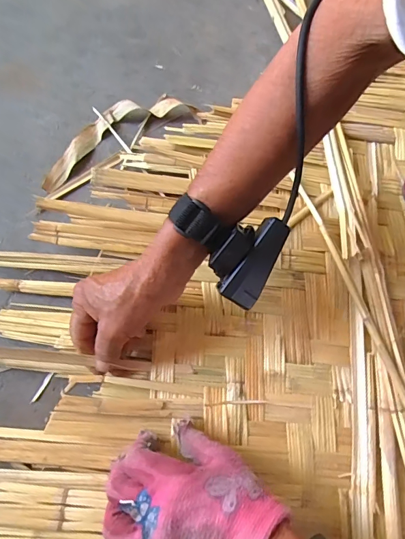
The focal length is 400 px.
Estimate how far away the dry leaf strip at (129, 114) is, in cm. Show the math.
Edge pixels: (42, 187), (192, 105)
Physical size: about 20.2 cm
Size in pixels = sqrt((192 - 42)^2 + (187 - 105)^2) = 171 px
Distance from the camera = focal length * physical size / size in pixels = 400 * 20.2 / 171 = 47.3 cm
